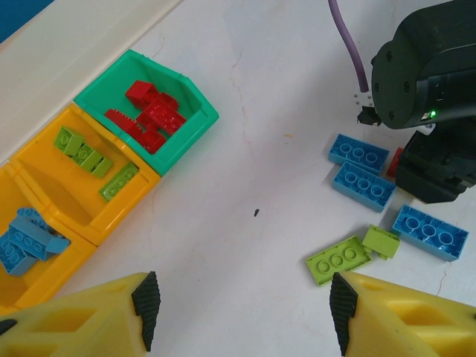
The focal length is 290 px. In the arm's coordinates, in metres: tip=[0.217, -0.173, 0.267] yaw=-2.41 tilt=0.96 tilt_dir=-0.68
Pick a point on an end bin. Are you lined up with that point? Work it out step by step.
End bin: pixel (46, 281)
Spot straight below the gripper: (295, 320)
Gap right in the picture ≈ -0.293 m
Gap up in the picture ≈ 0.044 m
Picture right, in the arm's axes = (cos(yaw), sin(yaw)) = (cos(-2.41), sin(-2.41)) = (-0.744, -0.668)
Picture up, in the arm's axes = (-sin(yaw), cos(yaw)) = (0.668, -0.744)
Move = gap right × picture right + gap up × picture up = -0.293 × (-0.744, -0.668) + 0.044 × (0.668, -0.744) = (0.247, 0.163) m
New position = tip + move = (0.217, -0.173) + (0.247, 0.163) = (0.464, -0.010) m
Distance to move = √(0.247² + 0.163²) = 0.296 m
Lined up (within 0.02 m)? 0.296 ≥ 0.02, so no
